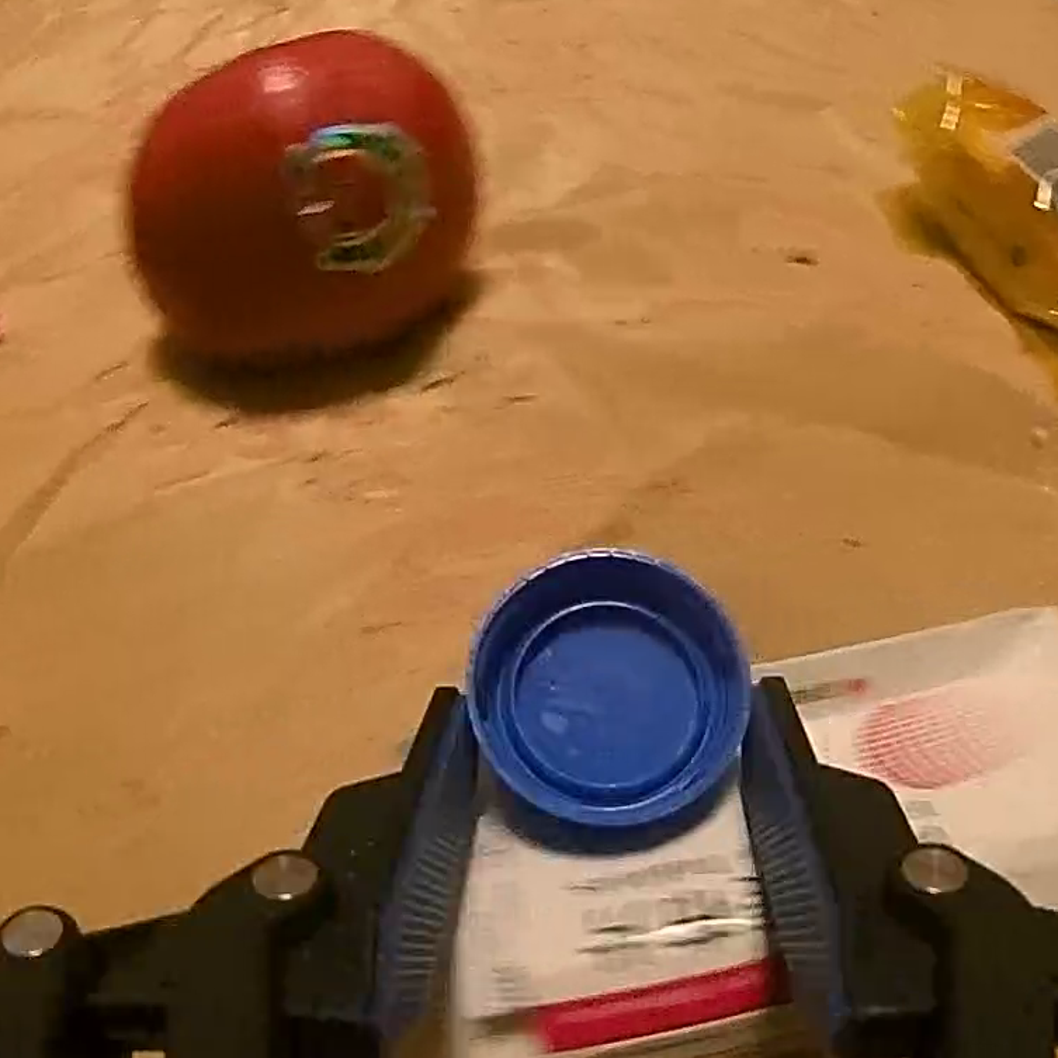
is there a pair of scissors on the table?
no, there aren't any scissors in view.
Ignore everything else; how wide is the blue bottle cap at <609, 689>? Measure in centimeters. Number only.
3.9
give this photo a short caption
robot gripper at work on a tan surface
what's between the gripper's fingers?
a round blue plastic cap
